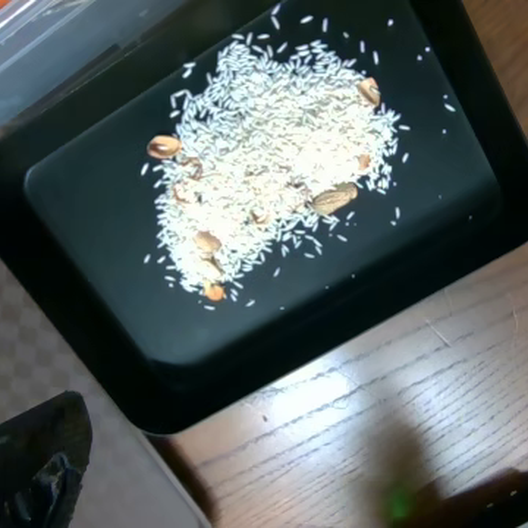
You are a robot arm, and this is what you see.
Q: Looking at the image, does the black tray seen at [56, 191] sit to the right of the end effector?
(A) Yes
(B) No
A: B
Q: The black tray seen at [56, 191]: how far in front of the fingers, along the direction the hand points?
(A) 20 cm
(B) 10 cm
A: A
